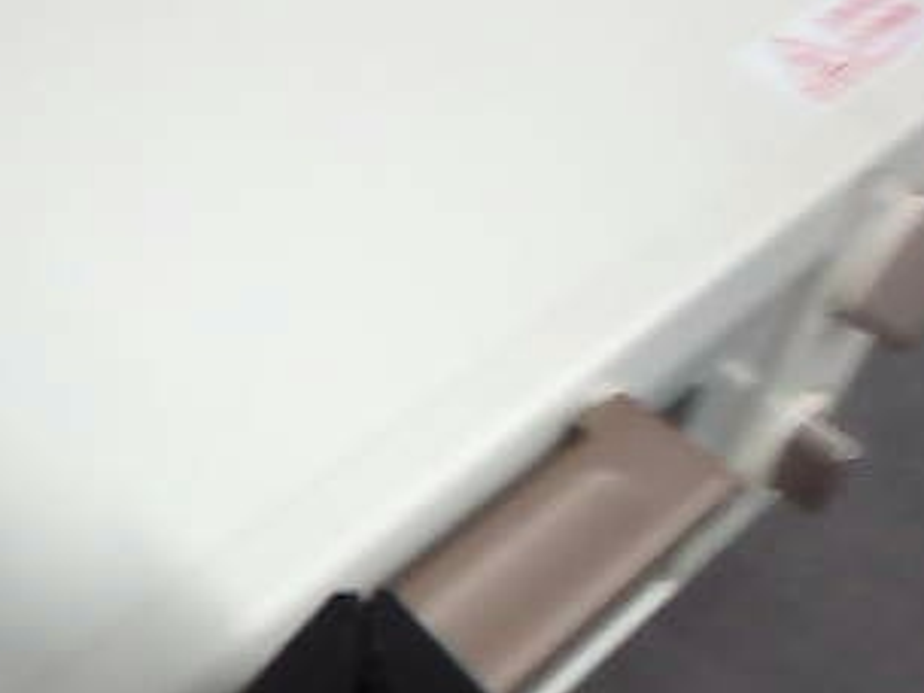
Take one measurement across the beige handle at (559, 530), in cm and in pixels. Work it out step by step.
Real size ≈ 2.5 cm
Edges: (517, 483), (621, 598)
Apparent size = √((621 − 517)² + (598 − 483)²) = 155 px
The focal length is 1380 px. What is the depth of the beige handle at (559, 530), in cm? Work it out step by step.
Depth = focal length × real size / apparent size = 1380 × 2.5 / 155 = 22.3 cm
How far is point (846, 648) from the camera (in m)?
0.440
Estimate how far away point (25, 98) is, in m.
0.267
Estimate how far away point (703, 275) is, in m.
0.250
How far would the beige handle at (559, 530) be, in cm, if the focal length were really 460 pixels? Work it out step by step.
Depth = focal length × real size / apparent size = 460 × 2.5 / 155 = 7.4 cm
